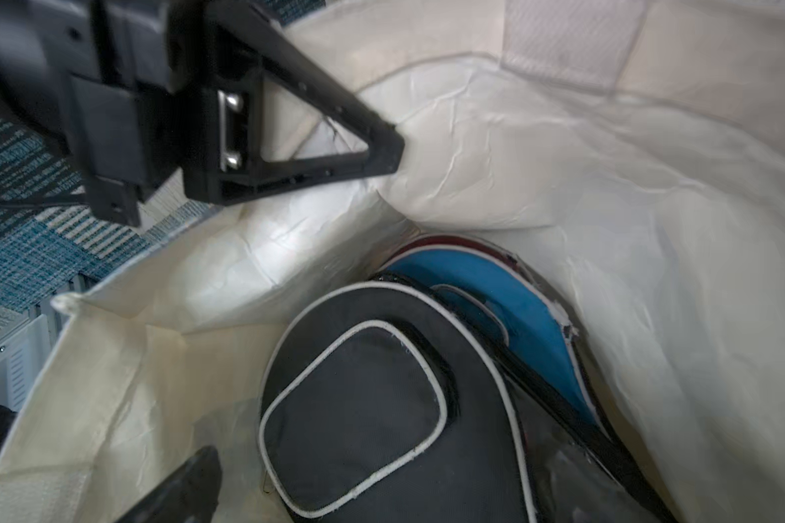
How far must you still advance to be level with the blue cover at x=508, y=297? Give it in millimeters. About 151mm, forward only.
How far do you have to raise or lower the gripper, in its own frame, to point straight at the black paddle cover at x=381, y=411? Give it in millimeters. Go 86mm down.
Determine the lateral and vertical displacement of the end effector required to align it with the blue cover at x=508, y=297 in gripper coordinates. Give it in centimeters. Go 8.6cm to the right and 2.9cm down.
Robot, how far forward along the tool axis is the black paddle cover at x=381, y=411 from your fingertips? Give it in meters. About 0.104m, forward only.
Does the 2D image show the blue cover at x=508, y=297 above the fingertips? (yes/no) Yes.
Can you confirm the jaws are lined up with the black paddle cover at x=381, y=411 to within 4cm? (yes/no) no
